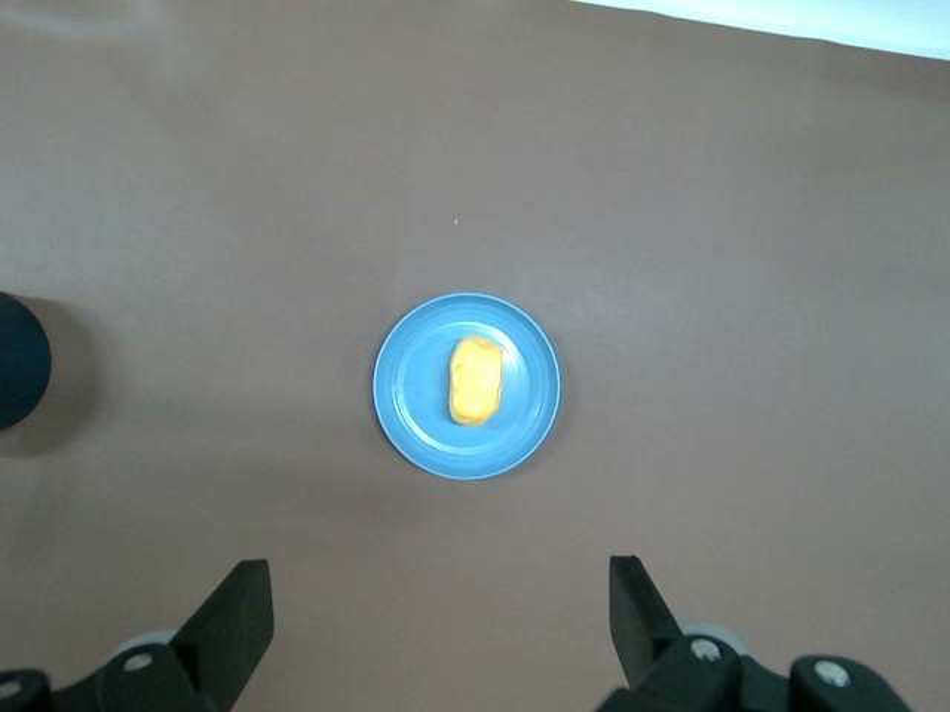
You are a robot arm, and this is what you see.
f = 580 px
the plate depth from viewpoint:
618 mm
breadth of the plate:
197 mm
